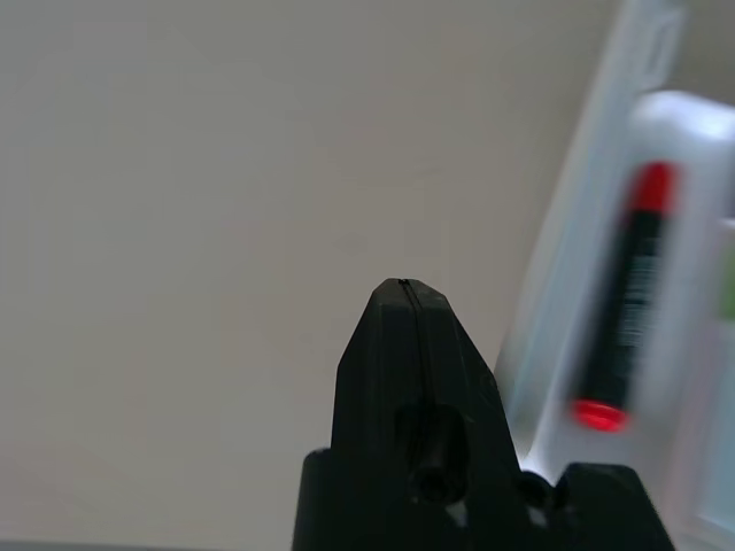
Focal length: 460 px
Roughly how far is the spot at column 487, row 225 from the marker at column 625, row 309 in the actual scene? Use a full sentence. Going straight from the spot at column 487, row 225 to the marker at column 625, row 309 covers 6.4 cm.
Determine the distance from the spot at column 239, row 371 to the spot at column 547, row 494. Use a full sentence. The distance from the spot at column 239, row 371 to the spot at column 547, row 494 is 14.0 cm.
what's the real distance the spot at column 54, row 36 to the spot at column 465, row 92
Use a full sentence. Measured point to point, the spot at column 54, row 36 and the spot at column 465, row 92 are 24.5 cm apart.
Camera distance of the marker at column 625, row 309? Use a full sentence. The camera's distance to the marker at column 625, row 309 comes out to 16.9 cm.
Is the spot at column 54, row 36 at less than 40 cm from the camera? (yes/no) yes
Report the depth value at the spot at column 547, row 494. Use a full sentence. The camera is separated from the spot at column 547, row 494 by 6.0 cm.
